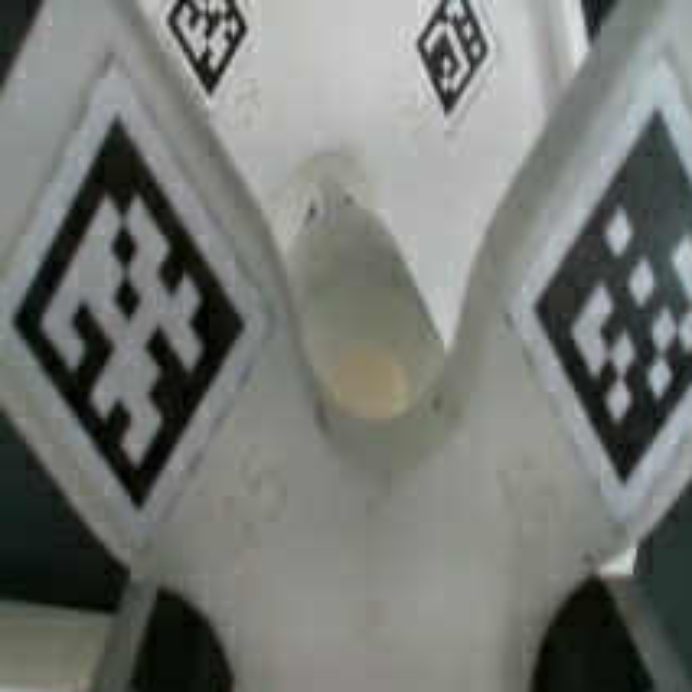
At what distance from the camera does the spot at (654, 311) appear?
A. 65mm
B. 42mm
A

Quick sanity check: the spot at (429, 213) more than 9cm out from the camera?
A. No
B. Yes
B

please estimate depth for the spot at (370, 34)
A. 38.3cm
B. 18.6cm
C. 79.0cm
B

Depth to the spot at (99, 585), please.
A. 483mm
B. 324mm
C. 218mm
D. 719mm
C

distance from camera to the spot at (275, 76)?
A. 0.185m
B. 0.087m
A

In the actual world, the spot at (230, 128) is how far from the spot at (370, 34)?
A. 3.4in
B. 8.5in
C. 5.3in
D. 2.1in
D

